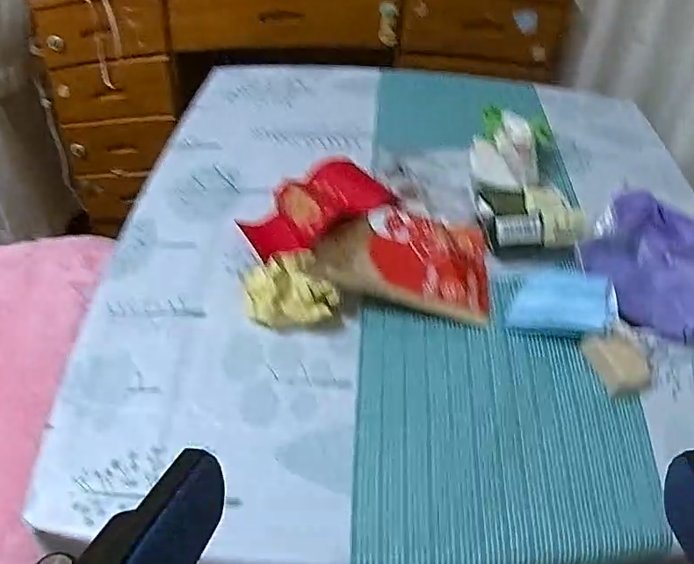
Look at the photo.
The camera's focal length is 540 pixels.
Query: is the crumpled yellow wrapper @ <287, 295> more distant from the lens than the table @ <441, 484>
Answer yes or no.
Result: yes
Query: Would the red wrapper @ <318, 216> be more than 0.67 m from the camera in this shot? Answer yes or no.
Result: no
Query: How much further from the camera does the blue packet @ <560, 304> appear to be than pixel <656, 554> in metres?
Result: about 0.114 m
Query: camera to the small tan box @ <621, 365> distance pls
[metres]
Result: about 0.384 m
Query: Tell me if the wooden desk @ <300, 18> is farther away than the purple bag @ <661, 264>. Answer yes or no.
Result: yes
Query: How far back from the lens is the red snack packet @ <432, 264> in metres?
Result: about 0.457 m
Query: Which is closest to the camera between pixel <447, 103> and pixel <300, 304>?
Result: pixel <300, 304>
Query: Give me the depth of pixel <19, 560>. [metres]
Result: about 0.414 m
